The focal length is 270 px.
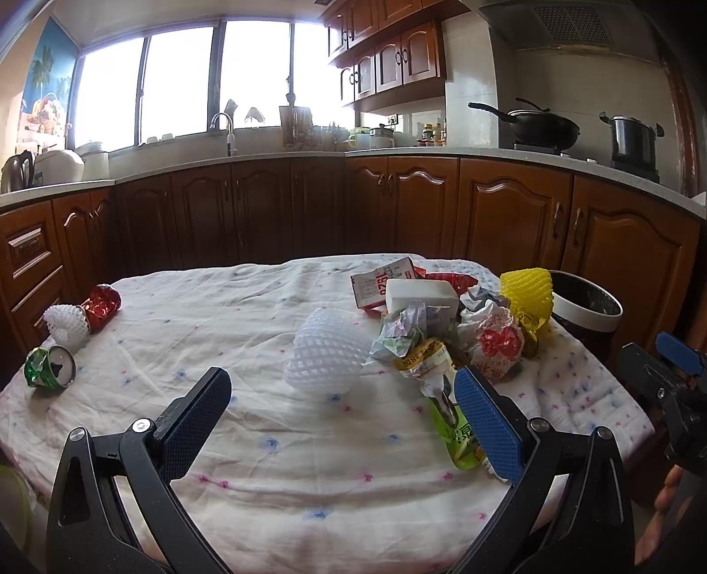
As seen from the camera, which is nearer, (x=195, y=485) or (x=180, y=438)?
(x=180, y=438)

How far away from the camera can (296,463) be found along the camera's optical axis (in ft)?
0.55

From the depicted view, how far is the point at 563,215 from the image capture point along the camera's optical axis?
0.58 meters

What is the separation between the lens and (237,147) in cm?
169.1

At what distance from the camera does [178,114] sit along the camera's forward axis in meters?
1.56

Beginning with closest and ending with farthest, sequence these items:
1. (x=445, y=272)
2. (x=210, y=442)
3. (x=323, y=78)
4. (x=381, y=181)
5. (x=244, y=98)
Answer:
1. (x=210, y=442)
2. (x=445, y=272)
3. (x=381, y=181)
4. (x=244, y=98)
5. (x=323, y=78)

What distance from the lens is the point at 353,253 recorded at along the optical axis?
5.845 ft

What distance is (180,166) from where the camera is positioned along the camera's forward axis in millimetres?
1199

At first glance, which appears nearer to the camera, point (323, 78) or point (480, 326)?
point (480, 326)

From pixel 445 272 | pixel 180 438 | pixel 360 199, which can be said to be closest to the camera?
pixel 180 438

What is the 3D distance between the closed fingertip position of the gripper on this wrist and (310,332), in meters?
0.09

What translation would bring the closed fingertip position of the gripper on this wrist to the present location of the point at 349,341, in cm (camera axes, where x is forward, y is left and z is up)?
(9.6, -0.8, -0.9)

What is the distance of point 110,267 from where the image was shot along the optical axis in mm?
1080

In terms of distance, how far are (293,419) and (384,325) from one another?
131mm

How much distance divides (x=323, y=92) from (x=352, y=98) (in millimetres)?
355

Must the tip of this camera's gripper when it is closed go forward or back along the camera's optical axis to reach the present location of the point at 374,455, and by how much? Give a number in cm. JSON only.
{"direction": "forward", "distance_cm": 4.5}

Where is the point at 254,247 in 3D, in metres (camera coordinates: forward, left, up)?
(1.583, 0.515, 0.259)

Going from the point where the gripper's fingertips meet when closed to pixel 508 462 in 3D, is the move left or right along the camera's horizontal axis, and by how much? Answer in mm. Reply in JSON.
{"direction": "right", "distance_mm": 50}

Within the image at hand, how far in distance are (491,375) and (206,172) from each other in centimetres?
157.0

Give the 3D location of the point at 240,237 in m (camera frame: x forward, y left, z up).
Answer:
(1.518, 0.590, 0.311)

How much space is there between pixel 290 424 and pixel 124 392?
0.620 ft

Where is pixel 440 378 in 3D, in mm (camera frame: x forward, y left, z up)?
(207, -84, -74)

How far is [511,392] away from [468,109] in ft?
4.54

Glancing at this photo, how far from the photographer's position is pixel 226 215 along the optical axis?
4.712 ft

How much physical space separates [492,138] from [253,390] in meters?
1.34

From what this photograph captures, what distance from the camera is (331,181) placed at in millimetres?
1640

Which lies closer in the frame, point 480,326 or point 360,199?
point 480,326
